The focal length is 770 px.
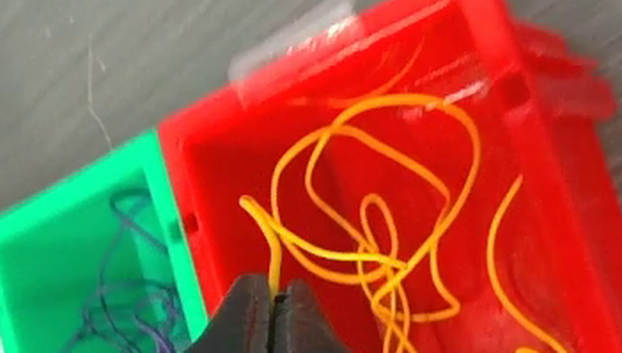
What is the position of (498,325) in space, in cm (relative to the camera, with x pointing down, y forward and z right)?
(5.1, 26.3, 6.4)

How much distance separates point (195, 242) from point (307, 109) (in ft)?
0.18

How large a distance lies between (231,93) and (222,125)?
10mm

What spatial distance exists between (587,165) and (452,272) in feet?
0.22

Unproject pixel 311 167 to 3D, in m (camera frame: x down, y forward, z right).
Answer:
(-0.003, 0.281, 0.000)

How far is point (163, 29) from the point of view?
0.36m

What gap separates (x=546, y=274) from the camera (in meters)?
0.25

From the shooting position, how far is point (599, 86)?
231mm

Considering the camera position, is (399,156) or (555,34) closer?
(555,34)

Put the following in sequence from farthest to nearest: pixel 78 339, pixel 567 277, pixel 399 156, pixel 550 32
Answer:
pixel 78 339, pixel 399 156, pixel 550 32, pixel 567 277

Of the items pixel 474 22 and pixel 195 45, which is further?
pixel 195 45

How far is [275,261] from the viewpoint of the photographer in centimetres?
25.2

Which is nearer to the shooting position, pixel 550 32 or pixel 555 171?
pixel 555 171

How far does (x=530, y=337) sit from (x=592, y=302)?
8.9 cm

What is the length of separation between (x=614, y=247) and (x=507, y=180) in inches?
1.92

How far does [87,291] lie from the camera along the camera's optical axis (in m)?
0.34

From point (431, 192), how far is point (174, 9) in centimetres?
15.3

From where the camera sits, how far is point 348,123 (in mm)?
280

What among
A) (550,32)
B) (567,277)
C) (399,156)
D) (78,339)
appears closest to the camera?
(567,277)

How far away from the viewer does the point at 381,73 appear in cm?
22.7

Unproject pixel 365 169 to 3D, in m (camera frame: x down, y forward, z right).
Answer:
(-0.002, 0.291, 0.021)

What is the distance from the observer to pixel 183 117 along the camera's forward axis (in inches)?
9.47

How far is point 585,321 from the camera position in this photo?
0.17 m
